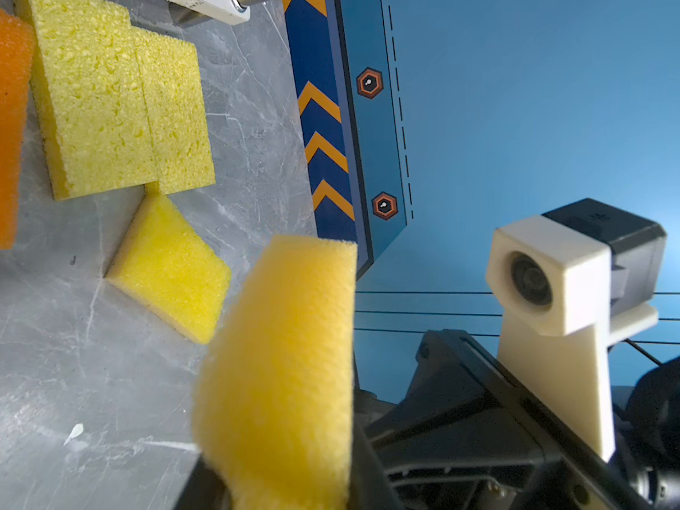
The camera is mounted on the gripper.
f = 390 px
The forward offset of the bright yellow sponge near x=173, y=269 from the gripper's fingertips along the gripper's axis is 18.9 cm.
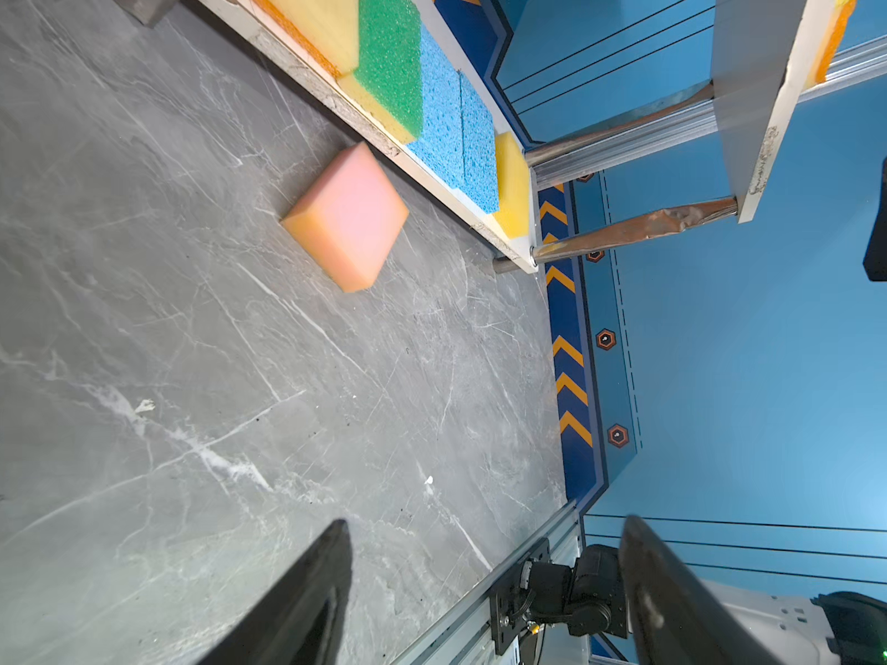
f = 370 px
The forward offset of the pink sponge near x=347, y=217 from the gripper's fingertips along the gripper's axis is 23.1 cm.
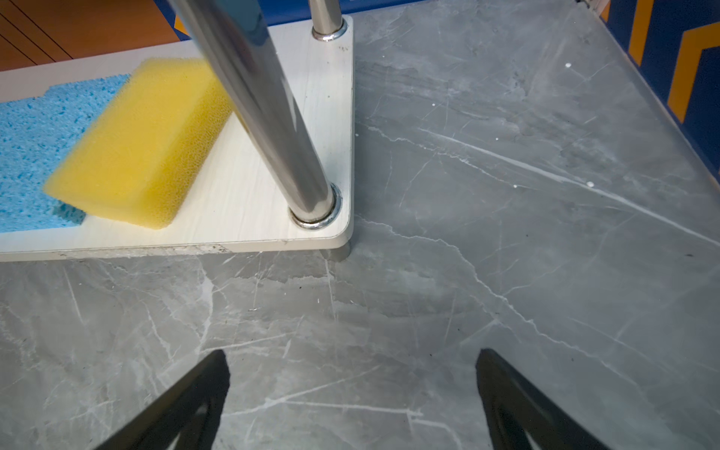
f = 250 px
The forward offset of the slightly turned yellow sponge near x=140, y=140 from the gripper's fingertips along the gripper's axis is 9.0 cm.
